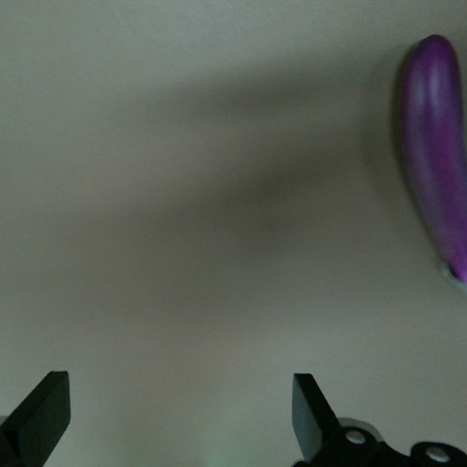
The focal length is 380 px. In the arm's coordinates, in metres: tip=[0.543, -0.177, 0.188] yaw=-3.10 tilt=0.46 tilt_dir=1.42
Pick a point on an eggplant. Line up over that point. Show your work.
Eggplant: at (451, 165)
Going straight down, the gripper lands at: (214, 195)
Error right in the image: about 0.176 m
Error up in the image: about 0.041 m
Image right, in the arm's axes = (cos(yaw), sin(yaw)) = (cos(-3.10), sin(-3.10)) = (-0.999, -0.042)
Image up, in the arm's axes = (-sin(yaw), cos(yaw)) = (0.042, -0.999)
Move = error right * image right + error up * image up = 0.176 * (-0.999, -0.042) + 0.041 * (0.042, -0.999) = (-0.174, -0.048) m
New position = tip + move = (0.543, -0.177) + (-0.174, -0.048) = (0.369, -0.225) m
Distance to move = sqrt((-0.174)^2 + (-0.048)^2) = 0.180 m
Lined up before moving (within 0.02 m)? 0.180 >= 0.02, so no
